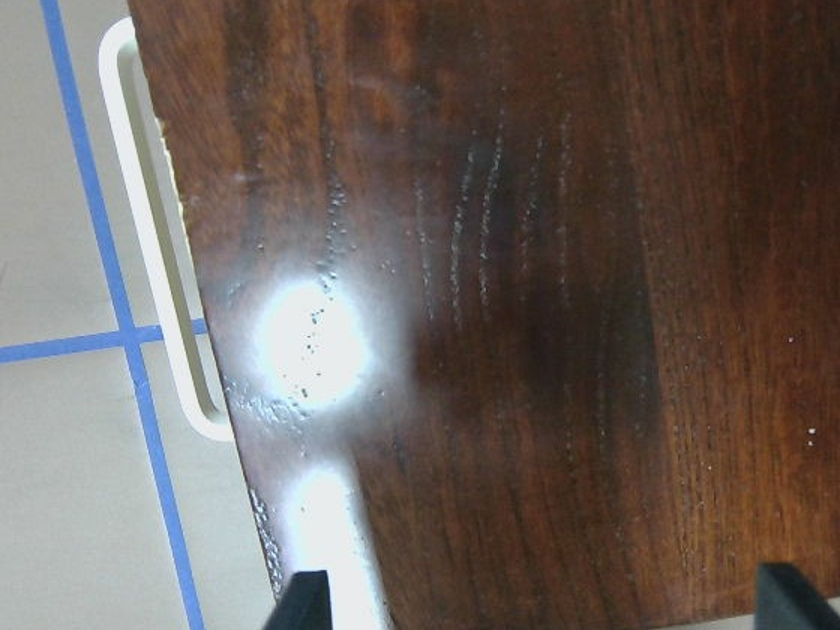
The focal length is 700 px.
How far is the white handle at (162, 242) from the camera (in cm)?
27.0
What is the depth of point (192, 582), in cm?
47.4
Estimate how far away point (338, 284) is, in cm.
23.2
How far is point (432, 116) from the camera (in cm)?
22.3
